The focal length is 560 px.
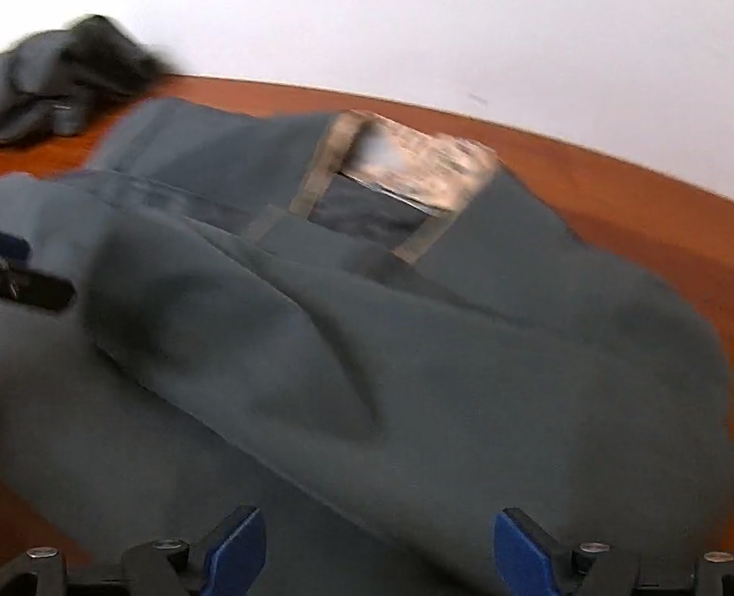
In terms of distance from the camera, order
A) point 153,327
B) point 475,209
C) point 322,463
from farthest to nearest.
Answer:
point 475,209 → point 153,327 → point 322,463

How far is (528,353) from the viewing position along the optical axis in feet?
0.982

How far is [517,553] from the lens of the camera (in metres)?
0.106

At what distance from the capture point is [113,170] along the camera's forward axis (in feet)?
1.420

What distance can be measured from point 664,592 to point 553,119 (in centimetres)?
49.2

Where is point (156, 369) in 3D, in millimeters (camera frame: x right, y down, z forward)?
(-118, 37, 303)

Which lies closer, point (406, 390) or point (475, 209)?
point (406, 390)

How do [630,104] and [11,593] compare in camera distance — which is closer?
[11,593]

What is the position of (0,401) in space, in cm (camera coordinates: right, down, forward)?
(-23.3, 5.7, 30.4)

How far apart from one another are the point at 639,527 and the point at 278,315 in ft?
0.692

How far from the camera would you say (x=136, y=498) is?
26.5cm

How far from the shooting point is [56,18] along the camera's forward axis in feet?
2.134

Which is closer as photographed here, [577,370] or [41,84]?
[577,370]

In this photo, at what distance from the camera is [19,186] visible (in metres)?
0.440

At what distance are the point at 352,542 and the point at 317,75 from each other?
19.14 inches

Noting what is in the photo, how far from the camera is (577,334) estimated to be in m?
0.317

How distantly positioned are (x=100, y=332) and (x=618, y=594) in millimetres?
317

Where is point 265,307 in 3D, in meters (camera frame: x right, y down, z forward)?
(-0.053, 0.004, 0.299)

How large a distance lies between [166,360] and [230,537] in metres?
0.222

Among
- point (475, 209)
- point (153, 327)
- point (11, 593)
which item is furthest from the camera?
point (475, 209)

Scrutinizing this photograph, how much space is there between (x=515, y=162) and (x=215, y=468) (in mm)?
374

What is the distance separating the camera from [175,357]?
11.96 inches

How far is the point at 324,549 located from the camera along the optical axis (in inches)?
9.74
